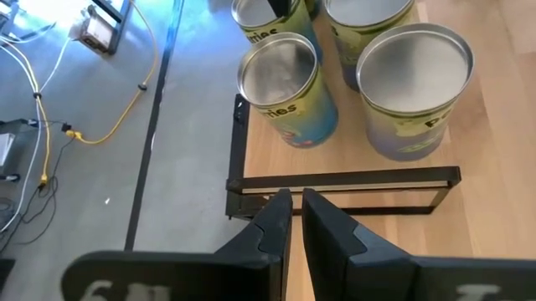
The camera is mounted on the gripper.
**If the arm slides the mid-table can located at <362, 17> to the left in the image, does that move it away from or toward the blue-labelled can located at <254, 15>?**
Toward.

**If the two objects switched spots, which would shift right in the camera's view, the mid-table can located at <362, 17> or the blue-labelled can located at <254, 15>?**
The blue-labelled can.

